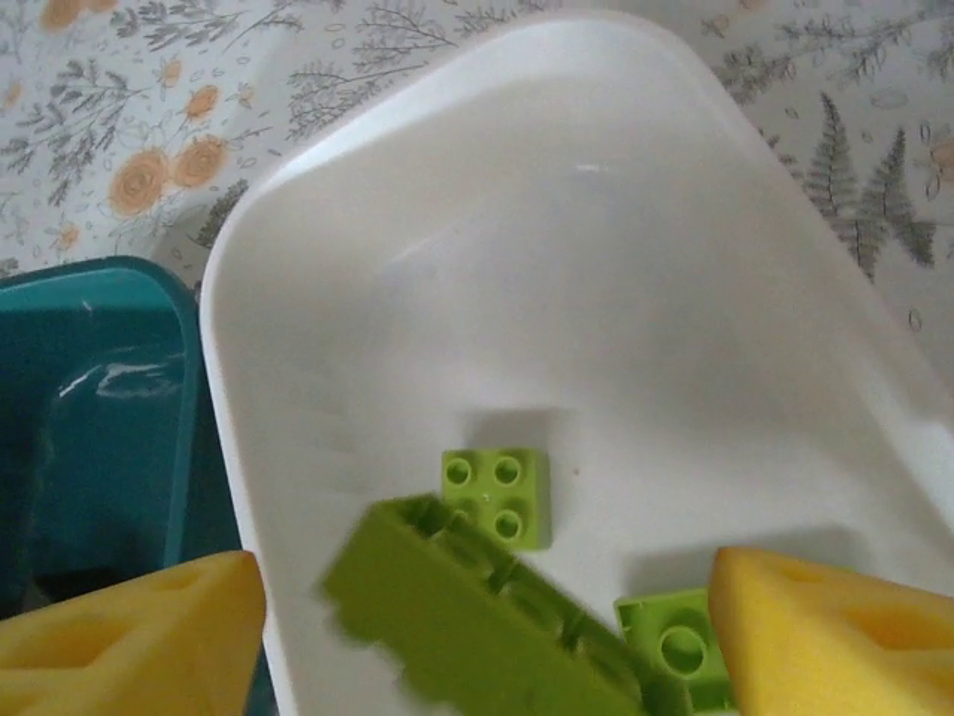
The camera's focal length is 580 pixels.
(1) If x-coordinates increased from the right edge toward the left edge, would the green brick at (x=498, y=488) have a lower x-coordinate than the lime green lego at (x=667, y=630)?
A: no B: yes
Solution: A
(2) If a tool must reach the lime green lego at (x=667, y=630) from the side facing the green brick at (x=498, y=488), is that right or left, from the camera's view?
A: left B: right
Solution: A
